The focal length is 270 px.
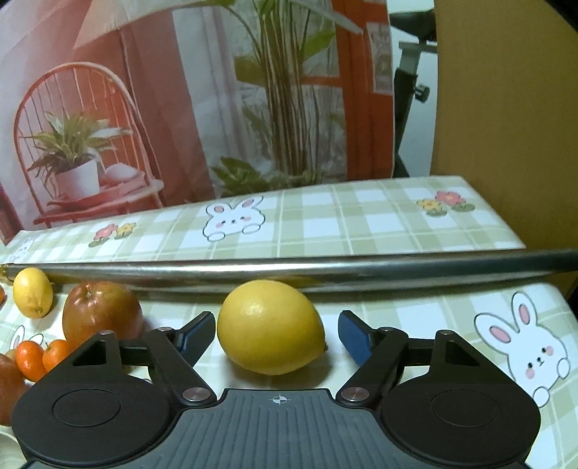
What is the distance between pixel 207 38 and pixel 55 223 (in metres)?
0.621

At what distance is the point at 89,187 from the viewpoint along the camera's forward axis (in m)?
0.516

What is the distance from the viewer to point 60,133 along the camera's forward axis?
0.416 metres

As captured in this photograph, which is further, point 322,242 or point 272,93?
point 272,93

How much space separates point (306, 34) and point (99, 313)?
49.3 cm

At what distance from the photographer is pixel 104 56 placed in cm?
33.3

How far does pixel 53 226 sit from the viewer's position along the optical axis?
0.569 metres

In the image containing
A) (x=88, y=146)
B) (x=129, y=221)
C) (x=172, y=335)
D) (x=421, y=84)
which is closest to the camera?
(x=172, y=335)

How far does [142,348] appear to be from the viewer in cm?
8.2

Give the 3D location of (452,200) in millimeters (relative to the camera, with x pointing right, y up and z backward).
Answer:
(214, 64, -276)

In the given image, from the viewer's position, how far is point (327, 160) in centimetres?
50.4

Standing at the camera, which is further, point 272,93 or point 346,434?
point 272,93

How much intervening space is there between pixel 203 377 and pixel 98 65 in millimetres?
570

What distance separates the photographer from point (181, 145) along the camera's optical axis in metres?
0.486

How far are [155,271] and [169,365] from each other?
0.512 ft

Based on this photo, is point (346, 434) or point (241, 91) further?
point (241, 91)

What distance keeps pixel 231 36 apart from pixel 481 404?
20.78 inches

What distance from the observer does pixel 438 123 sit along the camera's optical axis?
1.039 feet

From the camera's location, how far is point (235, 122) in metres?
0.461

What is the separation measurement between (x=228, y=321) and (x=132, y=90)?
1.640 feet

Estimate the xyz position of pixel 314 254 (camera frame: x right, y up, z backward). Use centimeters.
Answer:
(3.2, -0.2, -23.7)

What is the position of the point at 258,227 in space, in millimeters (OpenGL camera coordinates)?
(-20, 27, -284)

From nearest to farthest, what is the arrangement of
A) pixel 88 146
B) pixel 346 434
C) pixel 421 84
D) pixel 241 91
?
pixel 346 434 < pixel 241 91 < pixel 88 146 < pixel 421 84
